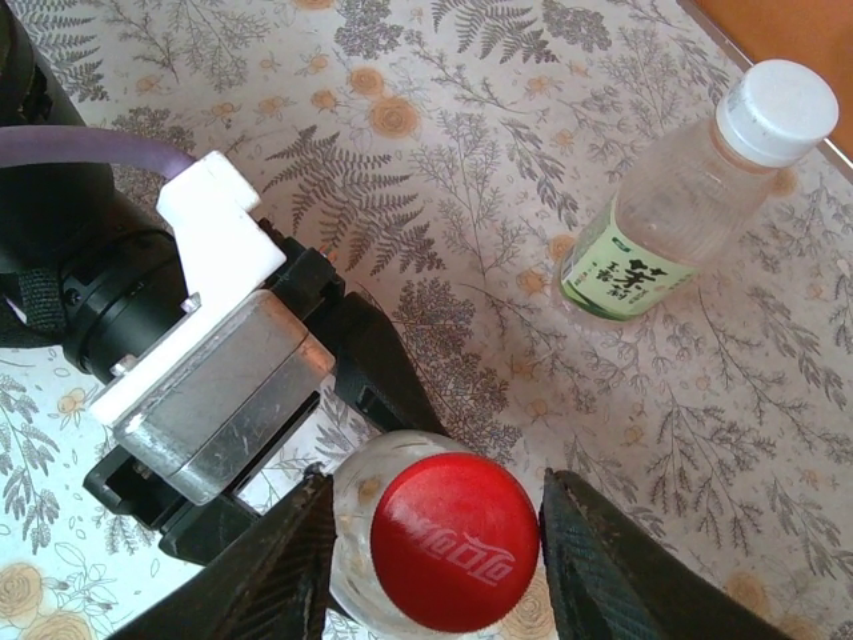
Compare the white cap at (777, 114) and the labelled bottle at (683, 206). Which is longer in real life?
The labelled bottle
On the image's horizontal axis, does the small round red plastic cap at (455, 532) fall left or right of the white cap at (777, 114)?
Left
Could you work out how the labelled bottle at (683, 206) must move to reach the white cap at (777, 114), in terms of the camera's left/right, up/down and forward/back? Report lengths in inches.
Right: 0.6 inches, up: 1.0 inches and back: 1.8 inches
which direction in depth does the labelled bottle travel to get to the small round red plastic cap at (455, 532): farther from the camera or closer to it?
Closer
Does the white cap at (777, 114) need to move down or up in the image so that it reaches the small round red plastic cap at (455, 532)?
Down
